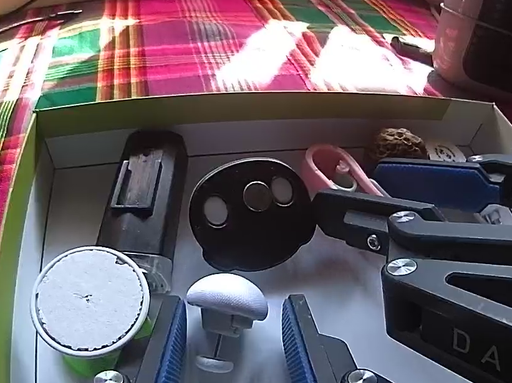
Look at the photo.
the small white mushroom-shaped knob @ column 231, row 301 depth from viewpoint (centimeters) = 11.0
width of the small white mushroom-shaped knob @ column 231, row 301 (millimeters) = 19
